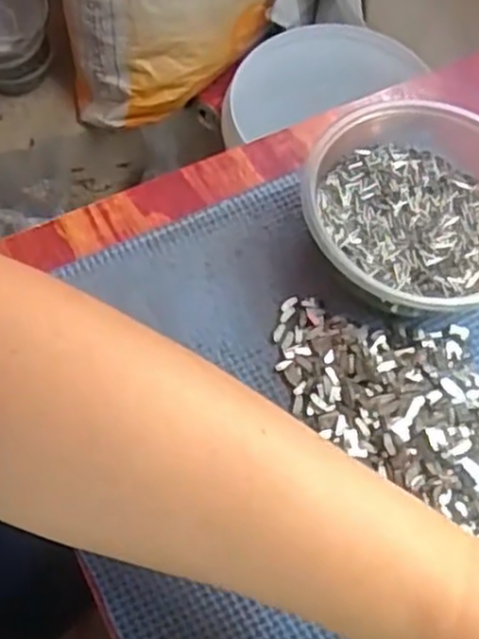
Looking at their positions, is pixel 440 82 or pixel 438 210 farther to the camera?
pixel 440 82

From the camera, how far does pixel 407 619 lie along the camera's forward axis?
0.216 metres

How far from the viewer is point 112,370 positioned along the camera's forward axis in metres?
0.238

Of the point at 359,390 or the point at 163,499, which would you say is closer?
the point at 163,499

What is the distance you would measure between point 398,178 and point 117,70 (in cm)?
71.0

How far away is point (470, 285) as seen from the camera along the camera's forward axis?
1.176 ft

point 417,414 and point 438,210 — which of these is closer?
point 417,414

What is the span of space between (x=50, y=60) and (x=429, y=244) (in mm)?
873

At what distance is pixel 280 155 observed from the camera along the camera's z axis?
0.439 m

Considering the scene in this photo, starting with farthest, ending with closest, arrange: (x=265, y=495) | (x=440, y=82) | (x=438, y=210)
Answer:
(x=440, y=82)
(x=438, y=210)
(x=265, y=495)

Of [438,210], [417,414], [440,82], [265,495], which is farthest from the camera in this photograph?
[440,82]

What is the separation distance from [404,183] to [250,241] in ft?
0.270

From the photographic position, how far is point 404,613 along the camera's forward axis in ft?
0.709

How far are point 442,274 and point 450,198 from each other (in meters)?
0.049

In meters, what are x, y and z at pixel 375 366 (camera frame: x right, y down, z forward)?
(0.063, 0.023, 0.359)

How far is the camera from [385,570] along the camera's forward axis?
21.6 cm

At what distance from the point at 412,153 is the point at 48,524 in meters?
0.262

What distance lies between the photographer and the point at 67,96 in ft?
3.580

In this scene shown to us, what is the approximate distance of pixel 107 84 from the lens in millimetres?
1019

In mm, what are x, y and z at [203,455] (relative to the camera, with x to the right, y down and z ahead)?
(-11, 42, 228)

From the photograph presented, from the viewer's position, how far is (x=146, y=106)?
103.1 centimetres

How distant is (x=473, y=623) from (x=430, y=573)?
17mm

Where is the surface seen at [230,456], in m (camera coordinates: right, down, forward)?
(-0.003, 0.042, 0.229)
